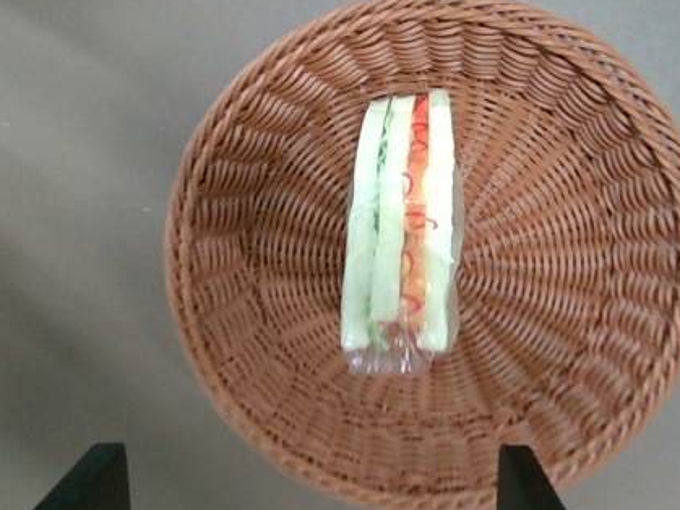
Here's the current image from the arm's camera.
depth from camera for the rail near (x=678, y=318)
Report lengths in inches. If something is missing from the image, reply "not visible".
not visible
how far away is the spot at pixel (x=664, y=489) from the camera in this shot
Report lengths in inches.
16.1 inches
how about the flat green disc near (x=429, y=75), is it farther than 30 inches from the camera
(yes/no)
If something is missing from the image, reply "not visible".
not visible
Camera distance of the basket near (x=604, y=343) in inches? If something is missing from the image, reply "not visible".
14.5 inches
